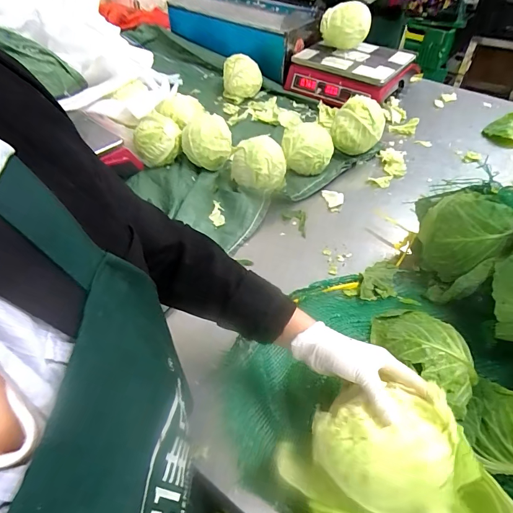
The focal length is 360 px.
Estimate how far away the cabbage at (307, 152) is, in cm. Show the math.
Edges: (307, 122), (307, 176)
True size ≈ 12.6 cm
Size in the image = 176 − 122 = 54 px
Depth = focal length × true size ÷ size in the image = 360 × 12.6 ÷ 54 = 84.0 cm
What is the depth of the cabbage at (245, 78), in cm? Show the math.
Edges: (239, 53), (239, 103)
True size ≈ 15.0 cm
Size in the image = 103 − 53 = 50 px
Depth = focal length × true size ÷ size in the image = 360 × 15.0 ÷ 50 = 108.0 cm
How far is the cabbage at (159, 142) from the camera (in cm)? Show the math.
Edges: (154, 111), (154, 167)
True size ≈ 13.5 cm
Size in the image = 167 − 111 = 56 px
Depth = focal length × true size ÷ size in the image = 360 × 13.5 ÷ 56 = 86.8 cm
